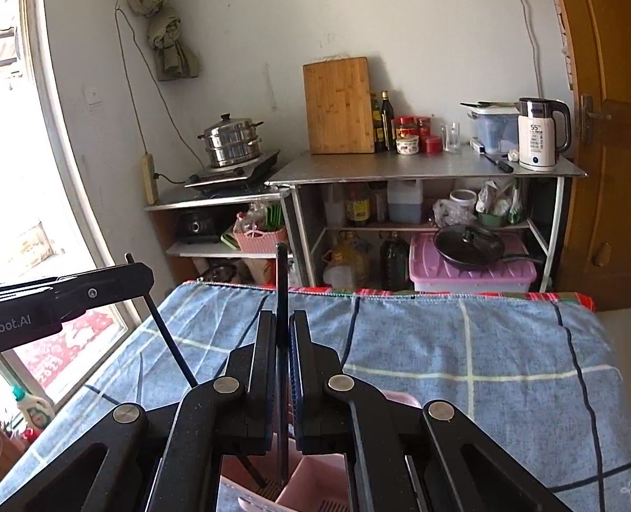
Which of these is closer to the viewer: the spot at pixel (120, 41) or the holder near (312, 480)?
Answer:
the holder near (312, 480)
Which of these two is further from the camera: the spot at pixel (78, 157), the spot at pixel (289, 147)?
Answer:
the spot at pixel (289, 147)
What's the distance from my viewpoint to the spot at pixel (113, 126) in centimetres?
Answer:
about 111.3 cm
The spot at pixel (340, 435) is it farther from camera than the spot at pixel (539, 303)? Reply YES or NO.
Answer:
NO
